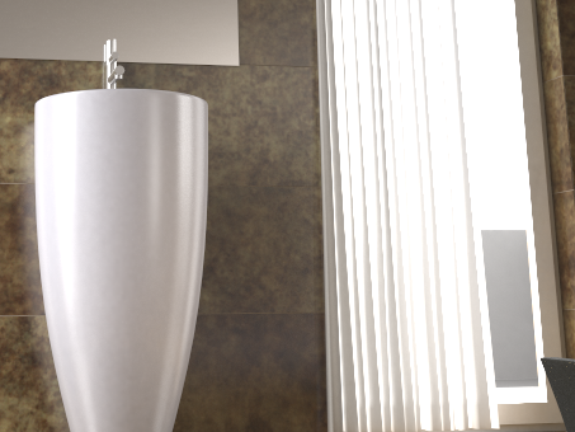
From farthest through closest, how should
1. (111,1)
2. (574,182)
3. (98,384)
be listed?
(574,182), (111,1), (98,384)

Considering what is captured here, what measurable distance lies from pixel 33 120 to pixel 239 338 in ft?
2.75

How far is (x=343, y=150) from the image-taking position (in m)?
3.26

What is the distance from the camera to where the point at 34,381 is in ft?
9.74

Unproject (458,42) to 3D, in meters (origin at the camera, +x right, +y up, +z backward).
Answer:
(0.53, 0.54, -3.42)

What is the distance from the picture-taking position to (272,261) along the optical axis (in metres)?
3.19

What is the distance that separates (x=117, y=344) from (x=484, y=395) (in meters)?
1.16

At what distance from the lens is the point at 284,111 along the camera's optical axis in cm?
324

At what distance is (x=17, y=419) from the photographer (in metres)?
2.95

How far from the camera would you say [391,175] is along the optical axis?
129 inches

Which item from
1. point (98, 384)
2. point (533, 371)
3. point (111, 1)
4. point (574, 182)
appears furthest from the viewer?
point (533, 371)

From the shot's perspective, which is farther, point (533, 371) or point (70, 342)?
point (533, 371)

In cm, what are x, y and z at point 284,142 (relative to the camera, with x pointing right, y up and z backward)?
(-1, 22, -323)

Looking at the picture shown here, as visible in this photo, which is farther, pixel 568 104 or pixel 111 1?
pixel 568 104

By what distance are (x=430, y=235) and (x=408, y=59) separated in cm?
53

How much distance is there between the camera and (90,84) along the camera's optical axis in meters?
3.07

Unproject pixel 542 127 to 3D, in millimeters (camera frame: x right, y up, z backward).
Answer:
(812, 291, -3633)

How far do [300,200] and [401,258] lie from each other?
1.09ft

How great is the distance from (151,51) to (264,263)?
27.0 inches

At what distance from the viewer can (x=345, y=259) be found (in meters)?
3.20

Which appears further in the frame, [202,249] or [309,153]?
[309,153]

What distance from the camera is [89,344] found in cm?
266

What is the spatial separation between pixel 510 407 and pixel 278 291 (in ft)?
2.70
